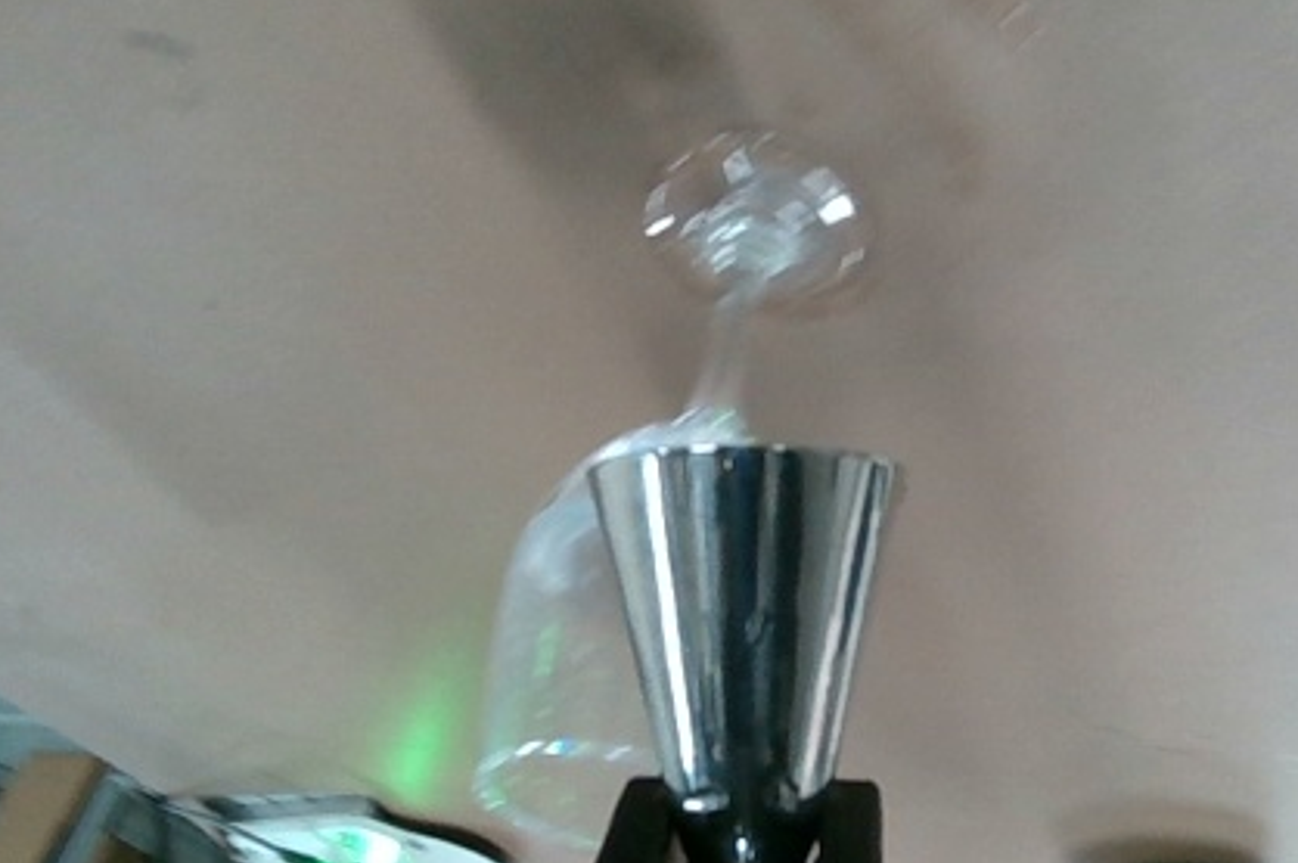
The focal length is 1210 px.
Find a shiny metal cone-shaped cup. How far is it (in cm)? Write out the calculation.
Pixel: (740, 544)
Opposite edges: (743, 448), (743, 845)
Size in pixels = 845 - 448 = 397 px
True size: about 4.6 cm
Distance = focal length * true size / size in pixels = 1210 * 4.6 / 397 = 14.0 cm
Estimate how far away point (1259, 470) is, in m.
0.450
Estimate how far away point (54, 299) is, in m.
0.460
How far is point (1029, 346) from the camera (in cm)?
41.4
